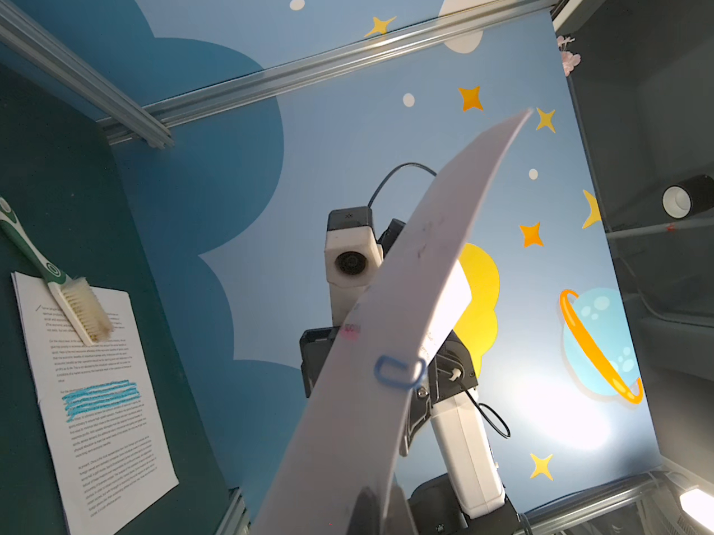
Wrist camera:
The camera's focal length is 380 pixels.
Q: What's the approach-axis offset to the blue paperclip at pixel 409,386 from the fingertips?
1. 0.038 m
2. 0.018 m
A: 2
